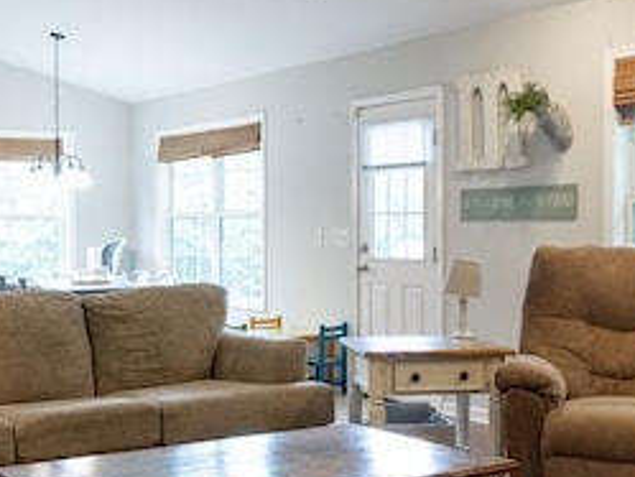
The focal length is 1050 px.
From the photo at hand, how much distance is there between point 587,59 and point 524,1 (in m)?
0.49

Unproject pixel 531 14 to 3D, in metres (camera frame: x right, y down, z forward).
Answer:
(1.17, -1.24, 5.90)

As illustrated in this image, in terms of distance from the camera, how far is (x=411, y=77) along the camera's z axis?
261 inches

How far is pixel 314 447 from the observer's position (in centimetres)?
310

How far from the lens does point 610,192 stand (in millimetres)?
5524

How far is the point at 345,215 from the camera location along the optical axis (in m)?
7.22

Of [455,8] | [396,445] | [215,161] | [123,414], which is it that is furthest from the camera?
[215,161]

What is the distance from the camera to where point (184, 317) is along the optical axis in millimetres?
4853

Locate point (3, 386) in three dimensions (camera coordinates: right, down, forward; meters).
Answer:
(-1.30, 0.61, 4.24)

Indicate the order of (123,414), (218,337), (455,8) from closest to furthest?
(123,414)
(218,337)
(455,8)

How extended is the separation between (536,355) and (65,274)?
5.10 metres

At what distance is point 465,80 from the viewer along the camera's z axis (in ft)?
20.3

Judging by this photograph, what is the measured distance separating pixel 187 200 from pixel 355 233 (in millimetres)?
2428

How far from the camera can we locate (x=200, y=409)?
4.32 m

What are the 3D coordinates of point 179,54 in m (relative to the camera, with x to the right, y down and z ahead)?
(-1.06, -1.40, 7.94)

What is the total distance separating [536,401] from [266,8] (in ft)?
11.5

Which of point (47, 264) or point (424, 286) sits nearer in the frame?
point (424, 286)

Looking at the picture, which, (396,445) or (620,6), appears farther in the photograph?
(620,6)

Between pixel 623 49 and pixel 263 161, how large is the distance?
322 cm

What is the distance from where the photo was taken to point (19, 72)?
9076mm

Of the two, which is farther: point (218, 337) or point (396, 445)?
point (218, 337)

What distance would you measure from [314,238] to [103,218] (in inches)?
113

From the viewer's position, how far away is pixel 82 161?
30.9 feet
